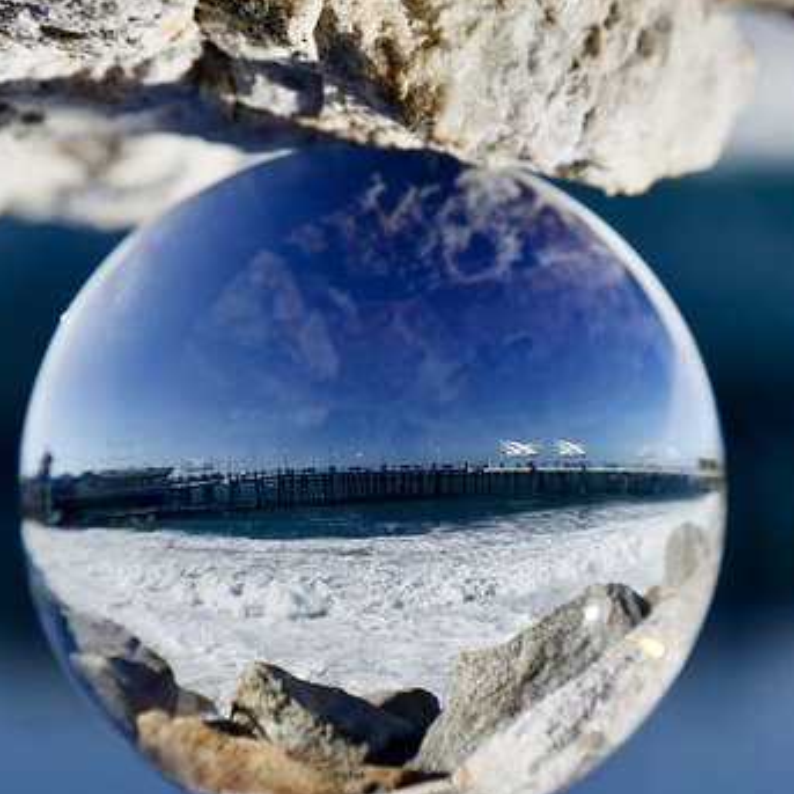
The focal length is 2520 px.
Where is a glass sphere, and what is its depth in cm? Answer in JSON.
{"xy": [376, 494], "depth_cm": 27.8}
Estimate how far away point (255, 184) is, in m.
0.297
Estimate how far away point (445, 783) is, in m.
0.291
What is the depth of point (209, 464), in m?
0.281
